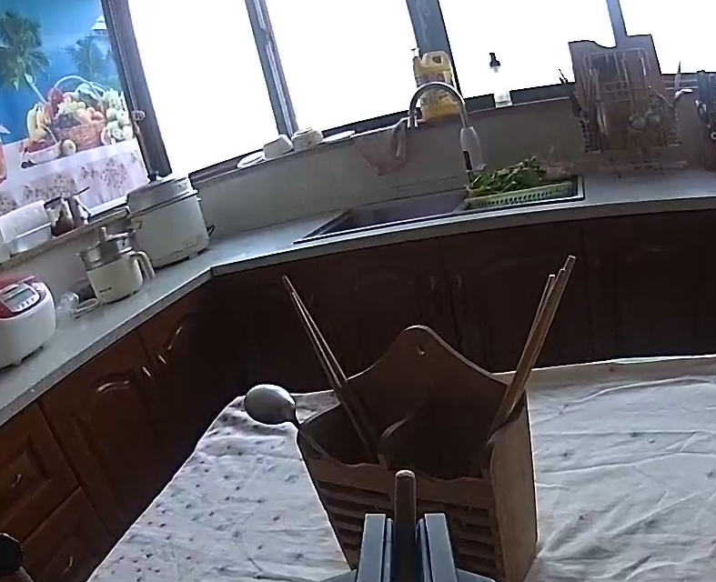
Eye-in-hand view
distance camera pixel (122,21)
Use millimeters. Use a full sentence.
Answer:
Along the camera's viewing axis, pixel (122,21) is 2232 mm out.
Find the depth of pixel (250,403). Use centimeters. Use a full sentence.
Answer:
Pixel (250,403) sits 37.7 cm from the camera.
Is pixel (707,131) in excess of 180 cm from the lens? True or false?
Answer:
false
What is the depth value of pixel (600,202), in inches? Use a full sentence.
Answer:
The distance from the camera to pixel (600,202) is 48.4 in.
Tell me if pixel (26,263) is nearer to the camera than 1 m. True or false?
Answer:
false
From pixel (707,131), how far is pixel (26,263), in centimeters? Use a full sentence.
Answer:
As the crow flies, pixel (707,131) to pixel (26,263) is 213.0 cm.
